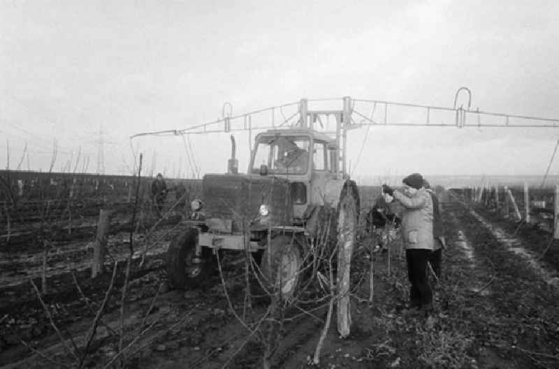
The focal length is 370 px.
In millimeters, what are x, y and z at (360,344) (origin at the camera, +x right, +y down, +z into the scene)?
(870, 1721, 4027)

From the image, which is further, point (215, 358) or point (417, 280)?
point (417, 280)

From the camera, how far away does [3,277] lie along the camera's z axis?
6.44 meters

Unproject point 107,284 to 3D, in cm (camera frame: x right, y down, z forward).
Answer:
(-277, 162, 603)

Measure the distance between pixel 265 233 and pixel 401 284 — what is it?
2539 mm

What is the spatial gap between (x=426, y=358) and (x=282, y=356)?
1.40 metres

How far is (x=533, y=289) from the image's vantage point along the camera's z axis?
242 inches

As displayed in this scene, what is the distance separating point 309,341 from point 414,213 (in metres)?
2.18

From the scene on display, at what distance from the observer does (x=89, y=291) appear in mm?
5629

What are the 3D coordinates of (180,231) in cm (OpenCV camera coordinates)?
(-160, 77, 606)

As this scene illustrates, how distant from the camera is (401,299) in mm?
5539

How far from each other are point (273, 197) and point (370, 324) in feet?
7.07

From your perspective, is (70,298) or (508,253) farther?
(508,253)

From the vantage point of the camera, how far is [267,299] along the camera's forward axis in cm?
525

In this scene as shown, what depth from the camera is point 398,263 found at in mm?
8078

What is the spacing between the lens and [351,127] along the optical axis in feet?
27.7

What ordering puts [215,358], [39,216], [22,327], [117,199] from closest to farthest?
[215,358]
[22,327]
[39,216]
[117,199]

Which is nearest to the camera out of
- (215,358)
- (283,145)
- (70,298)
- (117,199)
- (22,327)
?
(215,358)

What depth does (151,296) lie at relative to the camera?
553 centimetres

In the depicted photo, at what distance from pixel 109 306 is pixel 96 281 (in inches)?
48.3

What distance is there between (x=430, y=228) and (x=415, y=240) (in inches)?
10.2

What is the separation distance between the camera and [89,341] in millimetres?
1695

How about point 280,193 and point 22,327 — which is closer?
point 22,327
